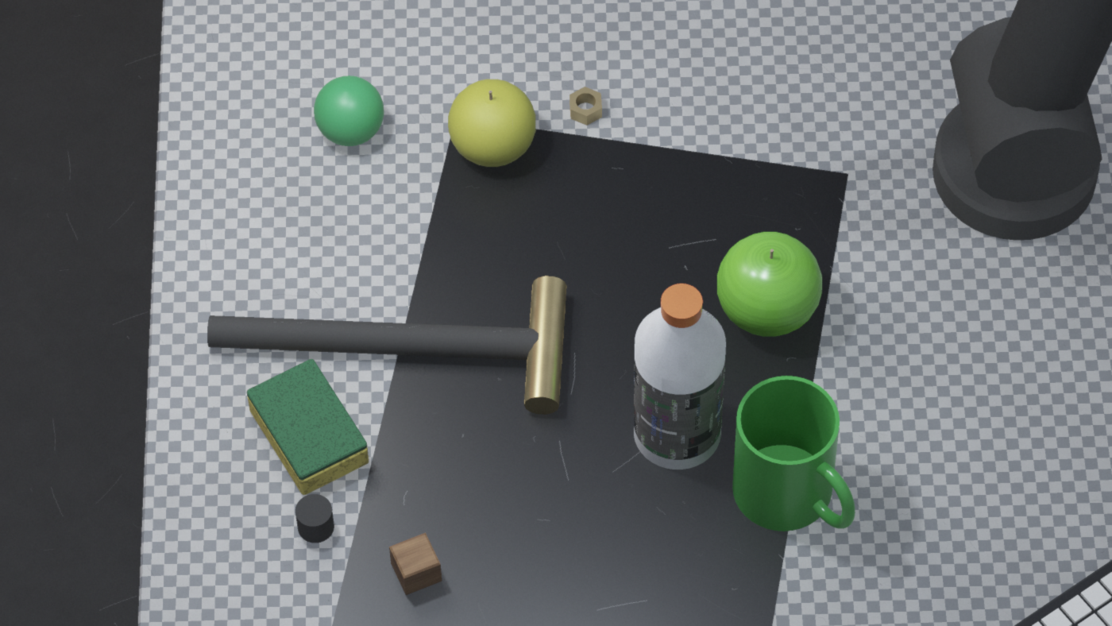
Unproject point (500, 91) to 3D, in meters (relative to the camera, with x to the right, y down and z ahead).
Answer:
(-0.044, -0.176, 2.829)

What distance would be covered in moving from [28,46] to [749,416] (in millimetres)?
1490

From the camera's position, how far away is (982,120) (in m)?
2.742

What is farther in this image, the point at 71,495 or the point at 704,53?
the point at 71,495

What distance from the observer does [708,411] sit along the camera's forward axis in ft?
8.723

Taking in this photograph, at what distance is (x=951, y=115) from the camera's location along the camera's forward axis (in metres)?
2.847

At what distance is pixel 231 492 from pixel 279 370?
0.370 feet

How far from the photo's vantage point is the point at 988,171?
275.0cm

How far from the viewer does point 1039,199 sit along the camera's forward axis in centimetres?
279.3

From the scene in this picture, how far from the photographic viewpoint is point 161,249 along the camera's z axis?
111.41 inches

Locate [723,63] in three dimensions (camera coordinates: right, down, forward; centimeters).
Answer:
(13.8, -20.5, 292.0)

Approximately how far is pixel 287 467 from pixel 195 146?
1.048 feet

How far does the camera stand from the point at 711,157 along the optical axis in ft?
9.416

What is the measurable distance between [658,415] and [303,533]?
283 millimetres

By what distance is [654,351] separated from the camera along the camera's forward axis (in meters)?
2.603

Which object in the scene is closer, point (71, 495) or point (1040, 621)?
point (1040, 621)

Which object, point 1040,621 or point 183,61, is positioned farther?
point 183,61
